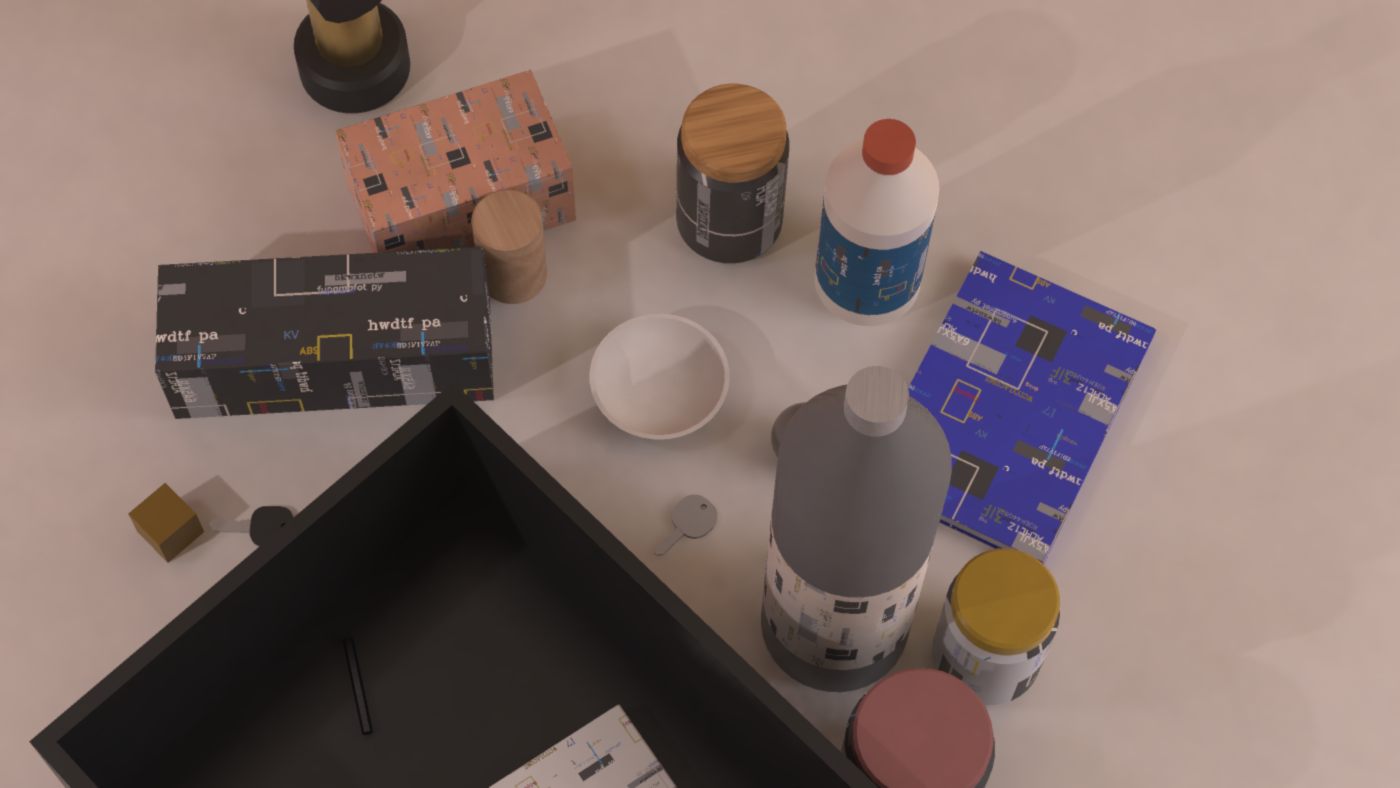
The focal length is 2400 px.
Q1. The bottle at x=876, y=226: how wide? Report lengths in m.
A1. 0.06 m

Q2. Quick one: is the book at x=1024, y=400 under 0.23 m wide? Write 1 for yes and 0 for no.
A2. 1

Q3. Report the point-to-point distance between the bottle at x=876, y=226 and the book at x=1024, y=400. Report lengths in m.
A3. 0.16 m

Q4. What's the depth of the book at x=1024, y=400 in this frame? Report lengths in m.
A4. 1.47 m

